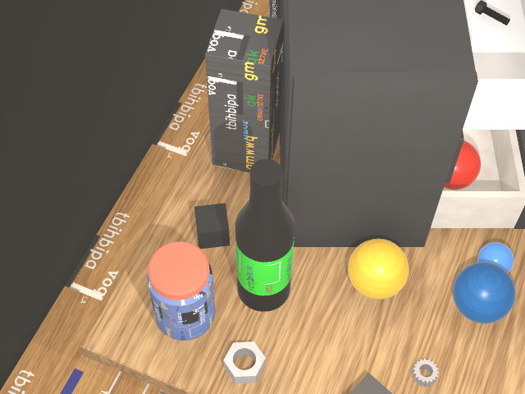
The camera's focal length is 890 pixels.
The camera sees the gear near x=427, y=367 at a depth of 0.952 meters.
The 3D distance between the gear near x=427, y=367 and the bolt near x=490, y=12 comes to 0.383 meters.
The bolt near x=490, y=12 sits 0.949 meters from the camera.
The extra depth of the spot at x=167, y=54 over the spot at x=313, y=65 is 1.093 meters.
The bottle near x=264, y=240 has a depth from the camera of 0.869 meters.
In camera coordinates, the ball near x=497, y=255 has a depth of 0.990 meters.
